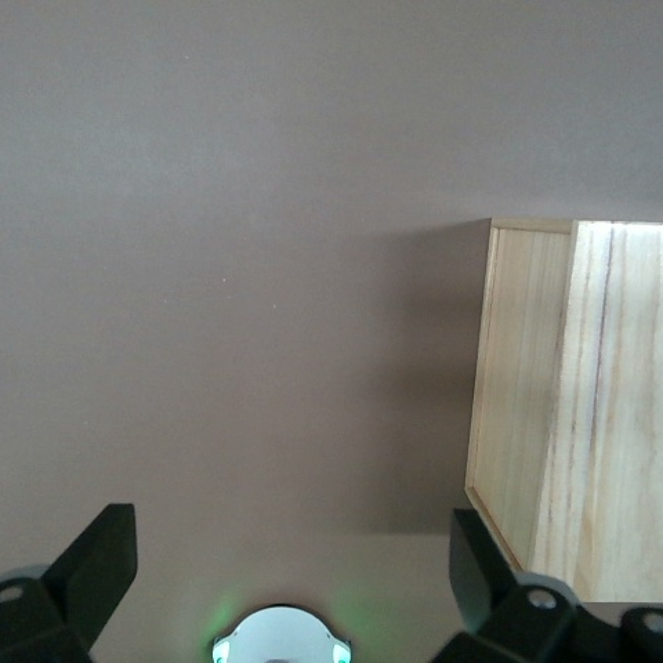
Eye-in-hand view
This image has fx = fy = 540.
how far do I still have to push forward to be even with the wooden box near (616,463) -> 0.289 m more.
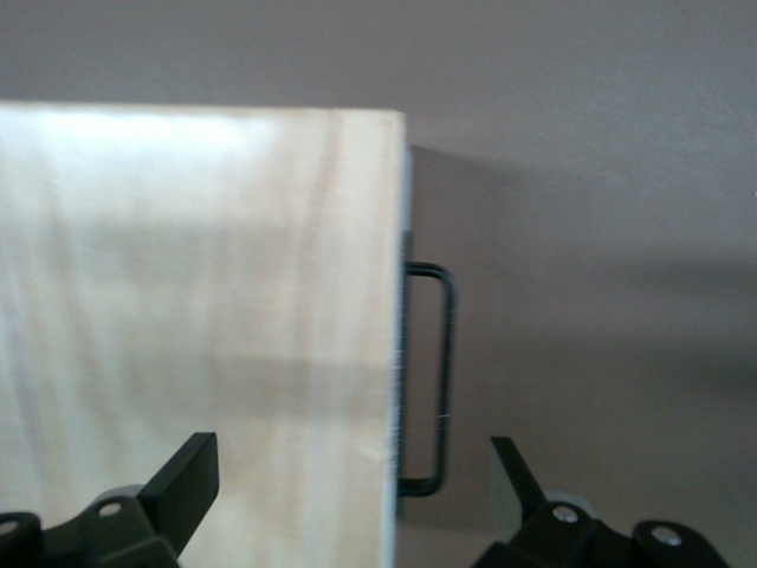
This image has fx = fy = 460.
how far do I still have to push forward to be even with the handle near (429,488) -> 0.165 m more.
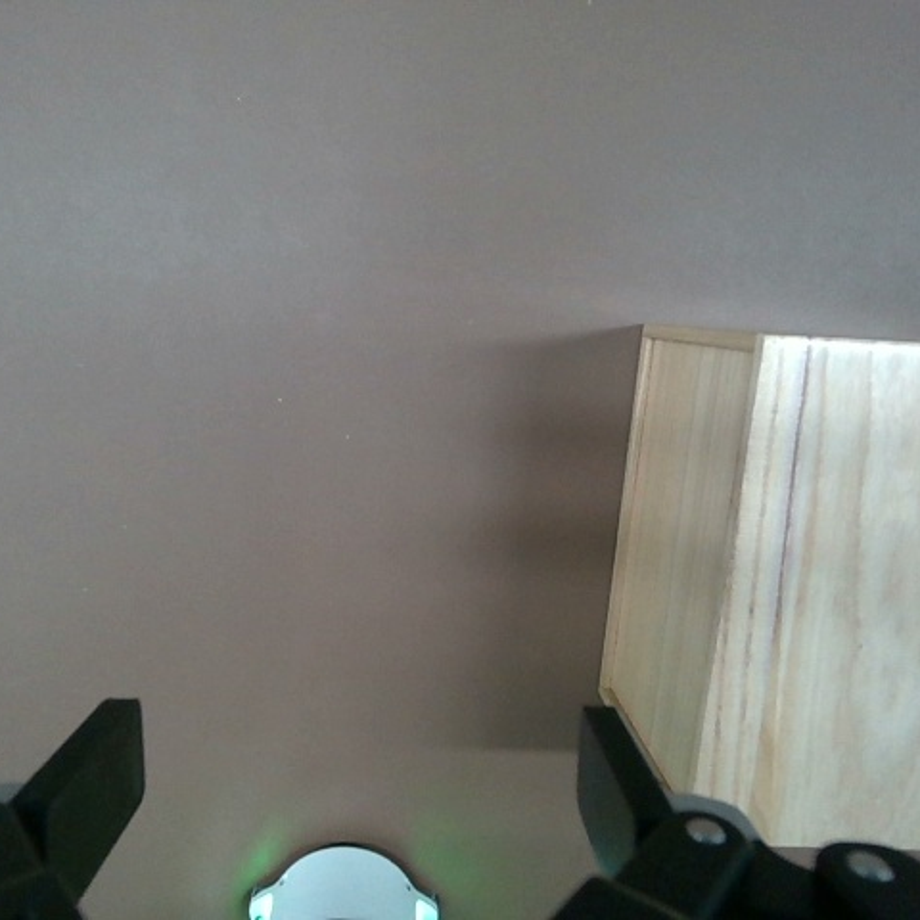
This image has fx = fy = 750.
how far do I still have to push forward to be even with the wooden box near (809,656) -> 0.304 m more.
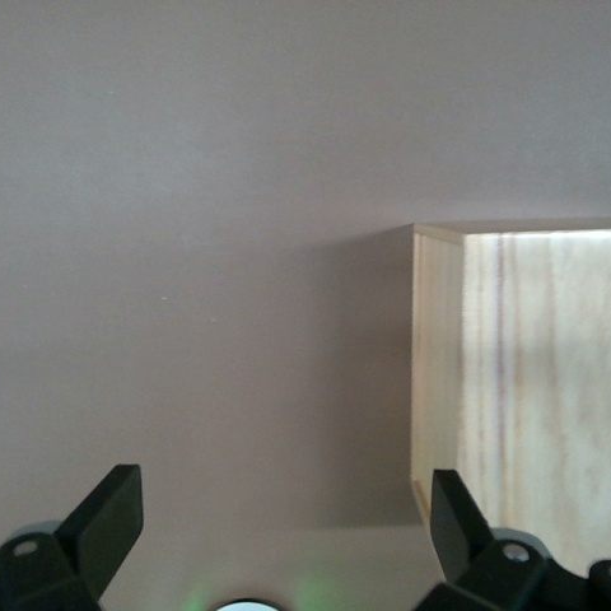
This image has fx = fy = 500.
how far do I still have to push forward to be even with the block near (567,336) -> 0.241 m more.
